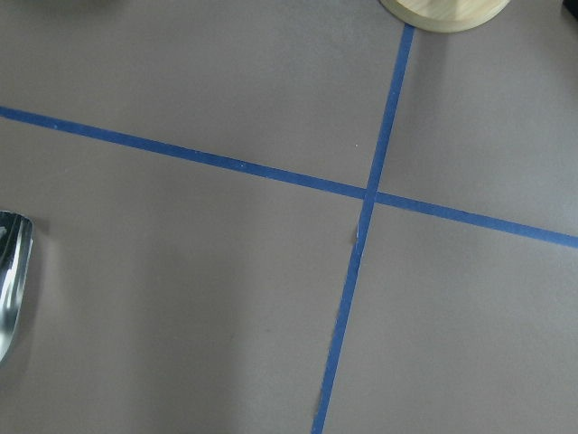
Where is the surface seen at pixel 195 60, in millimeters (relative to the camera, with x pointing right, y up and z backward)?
(-85, 139, -373)

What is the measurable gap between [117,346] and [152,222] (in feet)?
0.38

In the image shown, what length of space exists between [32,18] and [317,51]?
0.26 m

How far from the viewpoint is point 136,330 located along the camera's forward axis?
37.2 centimetres

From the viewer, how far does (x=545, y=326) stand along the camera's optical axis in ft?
1.25

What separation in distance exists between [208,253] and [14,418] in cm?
22.6

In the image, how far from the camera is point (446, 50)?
0.38 metres

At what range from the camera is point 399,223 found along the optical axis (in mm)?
377

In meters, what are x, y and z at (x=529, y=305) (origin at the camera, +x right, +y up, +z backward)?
(0.218, -0.081, -0.379)

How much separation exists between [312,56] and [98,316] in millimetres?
300

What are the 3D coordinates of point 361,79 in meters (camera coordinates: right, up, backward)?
(0.065, 0.123, -0.376)

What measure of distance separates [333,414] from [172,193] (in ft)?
0.81

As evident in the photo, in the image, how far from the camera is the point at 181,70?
37.3cm

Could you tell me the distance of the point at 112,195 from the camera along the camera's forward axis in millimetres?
372

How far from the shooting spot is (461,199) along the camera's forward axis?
14.88 inches

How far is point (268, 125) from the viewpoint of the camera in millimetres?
374

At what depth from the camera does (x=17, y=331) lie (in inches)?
14.57

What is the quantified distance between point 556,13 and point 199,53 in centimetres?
32.8
